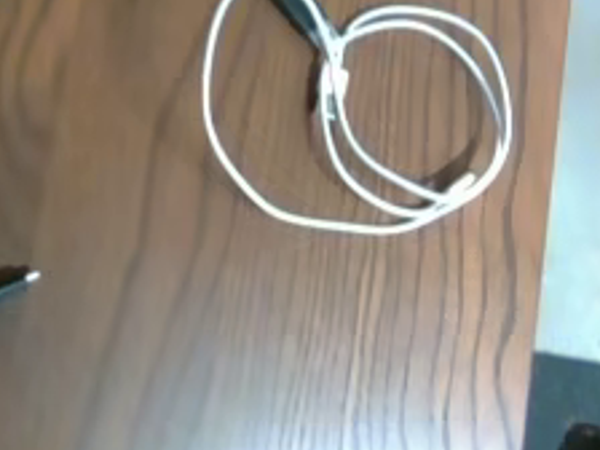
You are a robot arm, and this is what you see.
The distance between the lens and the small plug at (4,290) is 381 mm.
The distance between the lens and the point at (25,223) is 391 mm.
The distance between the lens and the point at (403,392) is 461 mm.
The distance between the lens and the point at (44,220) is 395 mm.
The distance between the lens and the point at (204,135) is 432 mm.
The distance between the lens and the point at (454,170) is 486 mm.
